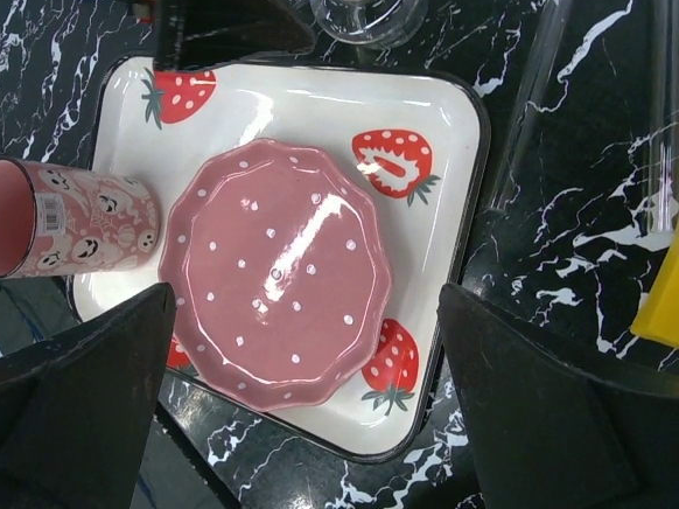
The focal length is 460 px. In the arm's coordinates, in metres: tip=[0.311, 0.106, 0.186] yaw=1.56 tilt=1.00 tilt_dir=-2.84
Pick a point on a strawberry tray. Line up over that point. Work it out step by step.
Strawberry tray: at (407, 136)
Where the gripper would land: (418, 275)
Offset right in the image ≈ -0.005 m
Offset up in the image ≈ 0.095 m
Image right, in the arm's axes = (cos(yaw), sin(yaw)) = (cos(1.56), sin(1.56)) = (0.011, 1.000)
Image up, in the arm's axes = (-sin(yaw), cos(yaw)) = (-1.000, 0.011)
Move = offset right × image right + offset up × image up = -0.005 × (0.011, 1.000) + 0.095 × (-1.000, 0.011) = (-0.095, -0.004) m
Target = tip + move = (0.311, 0.106) + (-0.095, -0.004) = (0.216, 0.102) m
Distance to move = √((-0.095)² + (-0.004)²) = 0.095 m
Lined up before moving (within 0.02 m)? 0.095 ≥ 0.02, so no
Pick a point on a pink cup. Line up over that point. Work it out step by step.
Pink cup: at (40, 220)
Where the gripper would land: (418, 275)
Offset right in the image ≈ -0.226 m
Offset up in the image ≈ 0.039 m
Image right, in the arm's axes = (cos(yaw), sin(yaw)) = (cos(1.56), sin(1.56)) = (0.011, 1.000)
Image up, in the arm's axes = (-sin(yaw), cos(yaw)) = (-1.000, 0.011)
Move = offset right × image right + offset up × image up = -0.226 × (0.011, 1.000) + 0.039 × (-1.000, 0.011) = (-0.041, -0.226) m
Target = tip + move = (0.311, 0.106) + (-0.041, -0.226) = (0.270, -0.120) m
Distance to move = √((-0.041)² + (-0.226)²) = 0.230 m
Lined up before moving (within 0.02 m)? 0.230 ≥ 0.02, so no
